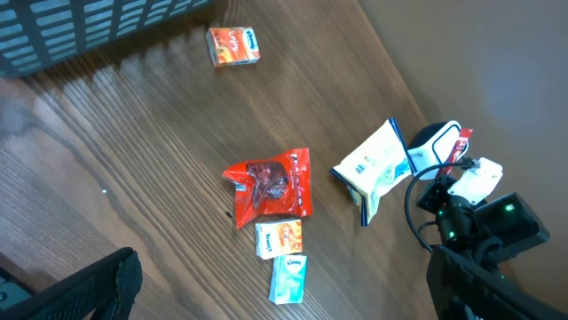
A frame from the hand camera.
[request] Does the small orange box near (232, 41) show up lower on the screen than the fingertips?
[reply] No.
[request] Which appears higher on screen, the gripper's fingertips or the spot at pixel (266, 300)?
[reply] The gripper's fingertips.
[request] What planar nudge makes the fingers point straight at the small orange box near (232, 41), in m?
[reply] 0.080 m to the left, then 0.043 m up.
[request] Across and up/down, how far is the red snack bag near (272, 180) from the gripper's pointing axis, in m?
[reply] 0.017 m to the left, then 0.142 m down.
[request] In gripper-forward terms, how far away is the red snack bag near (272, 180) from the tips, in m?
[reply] 0.299 m.
